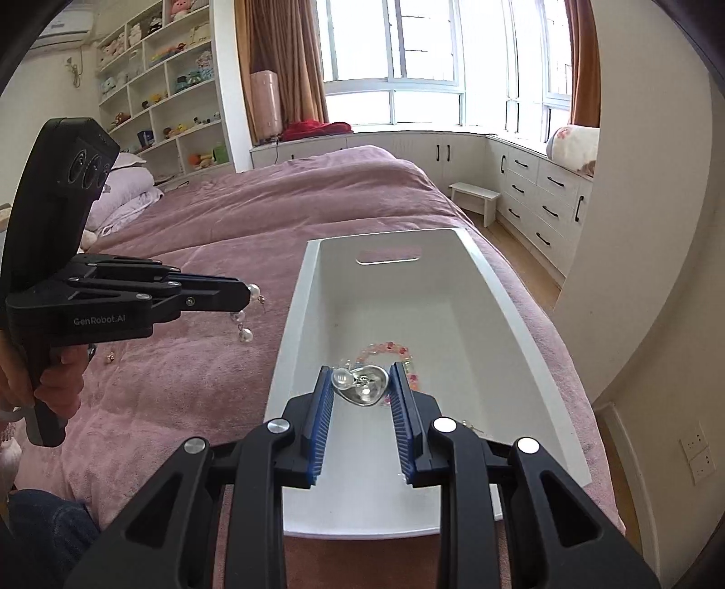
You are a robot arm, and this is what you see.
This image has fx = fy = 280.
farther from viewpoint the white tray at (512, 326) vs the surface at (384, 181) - The surface at (384, 181)
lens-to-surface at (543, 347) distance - 286 mm
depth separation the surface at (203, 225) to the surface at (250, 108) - 893 mm
